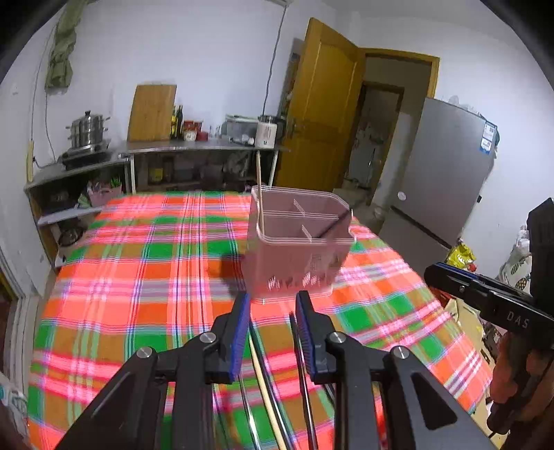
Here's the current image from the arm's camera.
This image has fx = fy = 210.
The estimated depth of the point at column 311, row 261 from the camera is 29.4 cm.
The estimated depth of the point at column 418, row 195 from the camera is 103.3 cm.
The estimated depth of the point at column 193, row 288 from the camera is 29.9 cm.
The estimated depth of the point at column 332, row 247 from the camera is 28.9 cm.
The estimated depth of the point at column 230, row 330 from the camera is 8.5 cm.
